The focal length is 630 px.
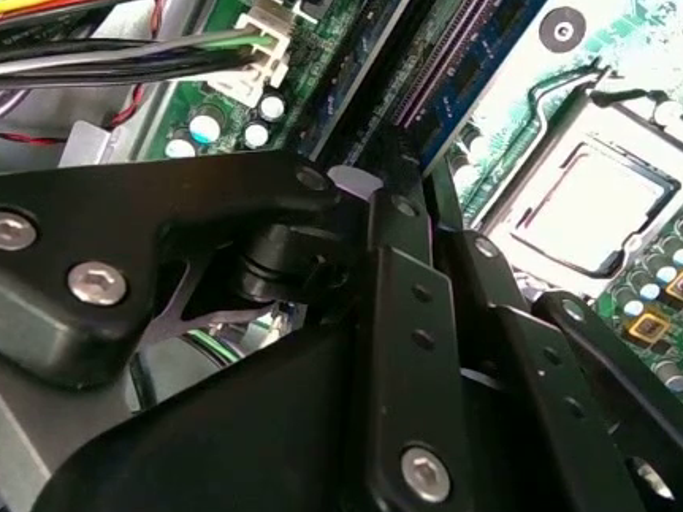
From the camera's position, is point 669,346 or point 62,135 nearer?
point 62,135

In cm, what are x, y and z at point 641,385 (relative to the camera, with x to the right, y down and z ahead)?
(5.1, 2.2, 10.7)

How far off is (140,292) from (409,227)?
5.9cm

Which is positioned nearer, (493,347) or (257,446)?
(257,446)

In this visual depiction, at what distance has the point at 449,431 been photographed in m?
0.07

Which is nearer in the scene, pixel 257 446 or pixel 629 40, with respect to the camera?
pixel 257 446

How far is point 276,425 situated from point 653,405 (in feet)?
0.22

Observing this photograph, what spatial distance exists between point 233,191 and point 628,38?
11.5cm

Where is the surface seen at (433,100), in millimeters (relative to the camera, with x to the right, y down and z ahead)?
(23, -39, 156)

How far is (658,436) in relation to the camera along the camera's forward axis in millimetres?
100

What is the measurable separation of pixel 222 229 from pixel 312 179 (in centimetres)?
2.3

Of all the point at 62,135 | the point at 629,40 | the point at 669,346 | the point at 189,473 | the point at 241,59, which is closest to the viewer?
the point at 189,473

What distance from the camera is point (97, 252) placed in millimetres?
79

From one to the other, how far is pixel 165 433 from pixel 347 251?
54mm

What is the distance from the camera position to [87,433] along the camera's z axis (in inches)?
2.79

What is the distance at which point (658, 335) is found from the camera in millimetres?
203

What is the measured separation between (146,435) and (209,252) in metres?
0.04

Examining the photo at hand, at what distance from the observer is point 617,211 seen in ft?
0.58

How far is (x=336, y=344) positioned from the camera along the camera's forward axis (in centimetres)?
9.1

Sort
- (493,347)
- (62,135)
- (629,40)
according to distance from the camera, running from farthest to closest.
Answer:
(62,135), (629,40), (493,347)

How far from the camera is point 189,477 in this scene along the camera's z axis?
2.51 inches

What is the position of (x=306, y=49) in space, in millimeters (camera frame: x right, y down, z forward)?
(-9, -52, 155)

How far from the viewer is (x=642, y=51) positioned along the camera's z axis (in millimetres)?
158
